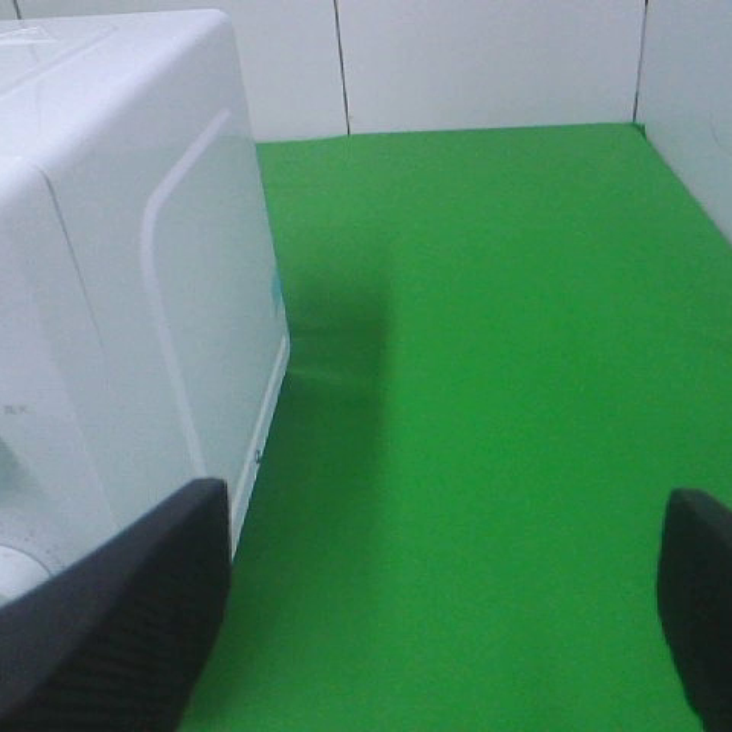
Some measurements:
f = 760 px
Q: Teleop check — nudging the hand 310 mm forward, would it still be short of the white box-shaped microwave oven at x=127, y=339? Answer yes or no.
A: No.
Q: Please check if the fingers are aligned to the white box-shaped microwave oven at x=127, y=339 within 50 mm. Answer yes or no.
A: No.
